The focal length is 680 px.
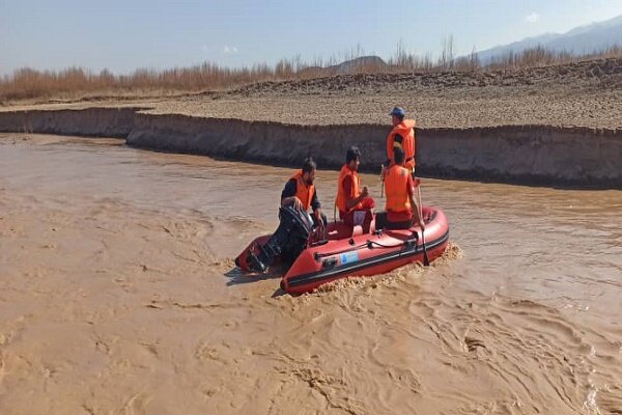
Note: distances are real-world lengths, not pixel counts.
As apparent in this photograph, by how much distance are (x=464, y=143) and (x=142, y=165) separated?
816cm

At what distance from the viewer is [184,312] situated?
624 cm

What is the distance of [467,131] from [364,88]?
9044 mm

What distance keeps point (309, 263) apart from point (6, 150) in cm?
1737

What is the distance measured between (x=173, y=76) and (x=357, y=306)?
2714 cm

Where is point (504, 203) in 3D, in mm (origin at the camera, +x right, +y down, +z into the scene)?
(3188, -60, 11156)

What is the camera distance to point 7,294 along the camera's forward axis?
22.1ft

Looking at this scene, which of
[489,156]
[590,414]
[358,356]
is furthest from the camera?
[489,156]

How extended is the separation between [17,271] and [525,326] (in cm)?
539

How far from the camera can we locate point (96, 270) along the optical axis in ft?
24.9

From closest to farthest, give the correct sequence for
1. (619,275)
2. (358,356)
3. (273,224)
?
(358,356) → (619,275) → (273,224)

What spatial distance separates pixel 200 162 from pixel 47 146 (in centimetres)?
740

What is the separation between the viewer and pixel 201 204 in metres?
11.6

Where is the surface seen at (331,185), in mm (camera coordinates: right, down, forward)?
(405, -446, 13555)

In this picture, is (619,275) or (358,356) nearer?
(358,356)

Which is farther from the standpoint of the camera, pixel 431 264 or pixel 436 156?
pixel 436 156

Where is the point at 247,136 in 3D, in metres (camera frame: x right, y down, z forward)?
(-1.69, -1.88, 17.92)

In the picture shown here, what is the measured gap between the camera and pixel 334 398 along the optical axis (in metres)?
4.66

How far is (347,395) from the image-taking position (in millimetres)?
4695

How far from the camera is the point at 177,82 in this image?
31.1 m

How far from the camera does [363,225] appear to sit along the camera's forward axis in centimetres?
763

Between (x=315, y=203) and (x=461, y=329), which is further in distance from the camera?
(x=315, y=203)

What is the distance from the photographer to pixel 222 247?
8.62 metres
